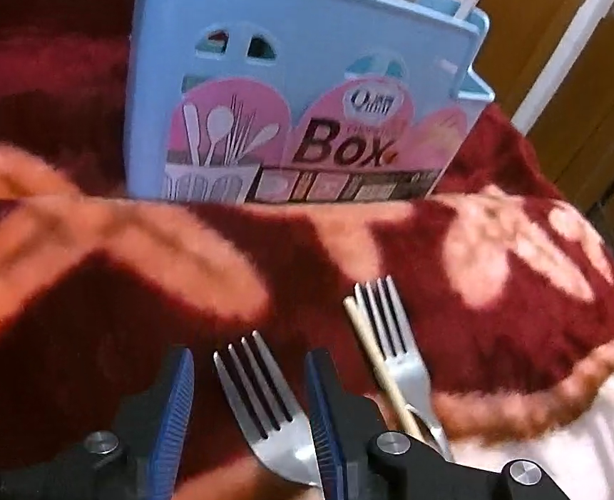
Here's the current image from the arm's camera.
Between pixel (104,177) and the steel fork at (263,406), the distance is 141 millimetres.
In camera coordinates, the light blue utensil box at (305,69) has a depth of 163 millimetres.
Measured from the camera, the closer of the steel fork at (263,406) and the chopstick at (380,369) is the steel fork.
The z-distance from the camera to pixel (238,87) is 160 millimetres.
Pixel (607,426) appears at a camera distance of 197 millimetres.
